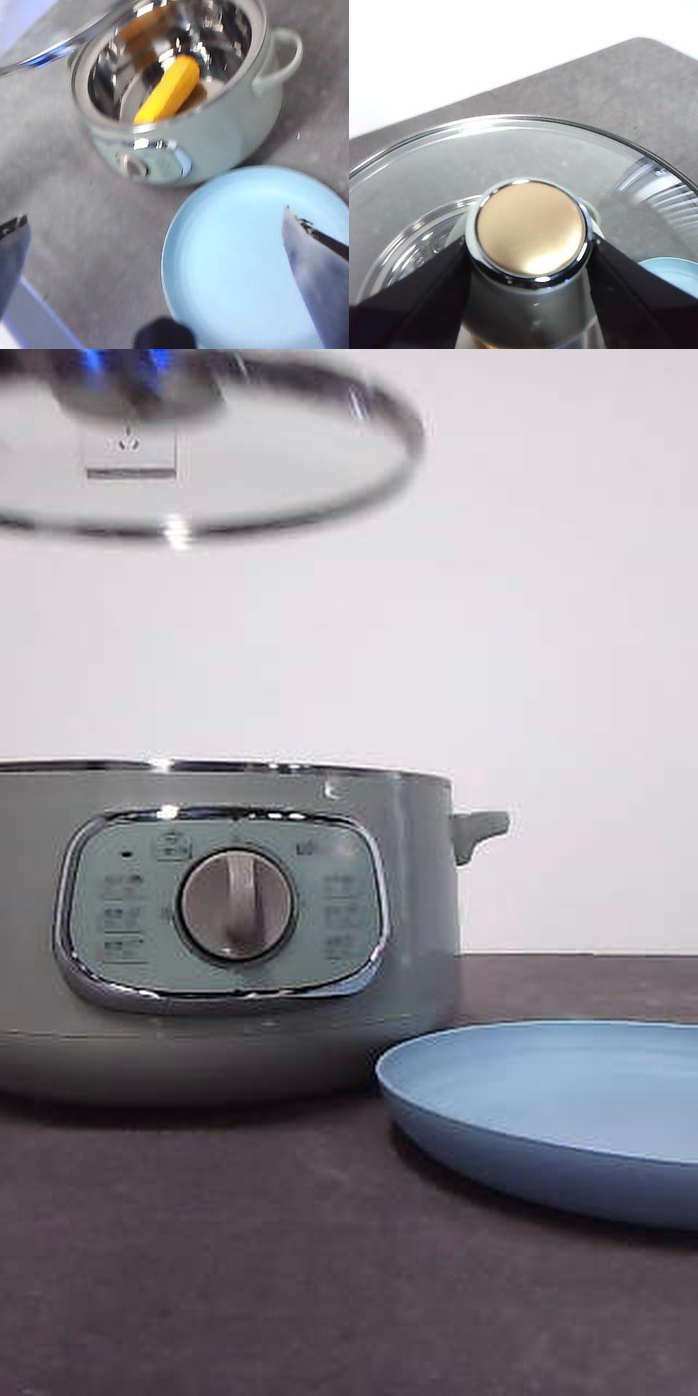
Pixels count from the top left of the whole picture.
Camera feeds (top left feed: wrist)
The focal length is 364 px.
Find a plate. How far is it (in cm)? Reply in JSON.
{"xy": [249, 253], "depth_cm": 38.7}
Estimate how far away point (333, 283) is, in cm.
10.1
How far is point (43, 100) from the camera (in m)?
0.69
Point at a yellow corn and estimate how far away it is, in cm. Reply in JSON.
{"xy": [169, 88], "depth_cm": 45.4}
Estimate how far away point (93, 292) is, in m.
0.43
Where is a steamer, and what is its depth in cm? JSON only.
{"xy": [219, 142], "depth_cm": 38.5}
